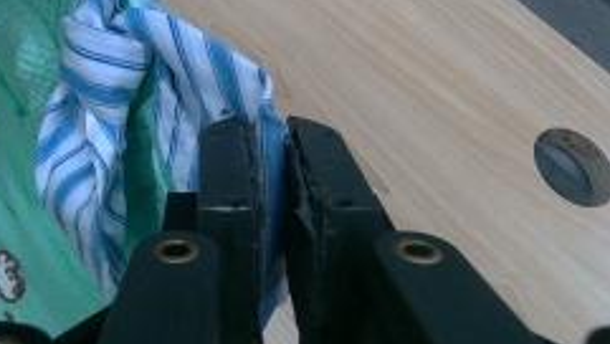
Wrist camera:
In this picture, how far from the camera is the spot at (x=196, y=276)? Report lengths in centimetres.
Close to 6.3 centimetres.
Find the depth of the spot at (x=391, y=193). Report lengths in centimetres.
Approximately 29.2 centimetres.
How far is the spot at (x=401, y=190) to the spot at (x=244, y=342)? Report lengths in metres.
Looks like 0.224 metres.
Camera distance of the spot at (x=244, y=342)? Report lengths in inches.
Roughly 3.1 inches.
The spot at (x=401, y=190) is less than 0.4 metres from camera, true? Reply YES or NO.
YES.
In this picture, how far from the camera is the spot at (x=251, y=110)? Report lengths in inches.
Roughly 3.5 inches.
